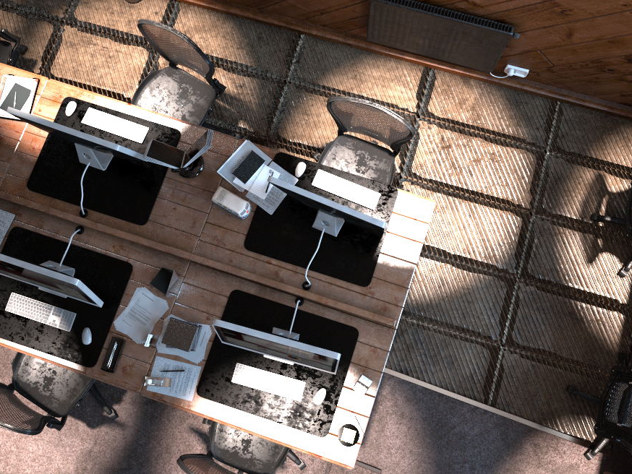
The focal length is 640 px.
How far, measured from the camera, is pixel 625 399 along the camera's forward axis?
156 inches

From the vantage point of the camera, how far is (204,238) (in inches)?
163

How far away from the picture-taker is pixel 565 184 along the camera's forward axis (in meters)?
4.88

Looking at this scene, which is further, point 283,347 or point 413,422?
point 413,422

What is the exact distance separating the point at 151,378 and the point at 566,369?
2.89 meters

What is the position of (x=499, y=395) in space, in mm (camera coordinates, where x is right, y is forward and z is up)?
(1318, 4599, -1141)

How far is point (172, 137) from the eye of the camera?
4268 millimetres

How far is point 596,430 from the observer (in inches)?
162

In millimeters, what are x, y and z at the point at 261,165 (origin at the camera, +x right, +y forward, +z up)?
(-356, 4193, 466)

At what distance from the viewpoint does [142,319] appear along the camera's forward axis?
4046mm

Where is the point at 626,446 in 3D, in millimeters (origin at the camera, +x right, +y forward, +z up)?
(1953, 4007, -1316)

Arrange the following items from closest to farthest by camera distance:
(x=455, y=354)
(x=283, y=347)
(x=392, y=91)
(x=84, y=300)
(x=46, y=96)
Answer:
(x=283, y=347) < (x=84, y=300) < (x=46, y=96) < (x=455, y=354) < (x=392, y=91)

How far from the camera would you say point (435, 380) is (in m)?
4.63

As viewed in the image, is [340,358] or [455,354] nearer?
[340,358]

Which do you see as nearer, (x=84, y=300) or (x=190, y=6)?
(x=84, y=300)

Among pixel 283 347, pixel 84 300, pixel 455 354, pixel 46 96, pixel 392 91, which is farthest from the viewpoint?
pixel 392 91

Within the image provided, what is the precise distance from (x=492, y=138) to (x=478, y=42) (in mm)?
811

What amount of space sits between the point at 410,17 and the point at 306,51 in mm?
1033

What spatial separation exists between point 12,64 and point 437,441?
13.5 feet

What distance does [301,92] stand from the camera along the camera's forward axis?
16.7 ft

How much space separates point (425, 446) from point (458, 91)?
2712 millimetres

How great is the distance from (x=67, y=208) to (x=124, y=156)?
1.93 feet

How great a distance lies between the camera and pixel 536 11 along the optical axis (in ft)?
13.4
